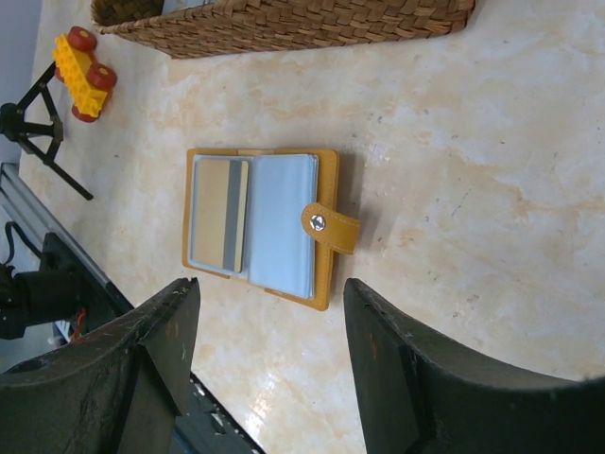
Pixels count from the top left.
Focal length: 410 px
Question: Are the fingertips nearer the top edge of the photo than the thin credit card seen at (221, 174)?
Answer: no

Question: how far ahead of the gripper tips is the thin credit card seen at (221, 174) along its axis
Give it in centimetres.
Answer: 16 cm

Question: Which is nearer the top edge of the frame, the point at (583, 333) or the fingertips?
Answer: the fingertips

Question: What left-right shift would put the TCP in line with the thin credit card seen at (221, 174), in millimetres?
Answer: 41 mm to the left

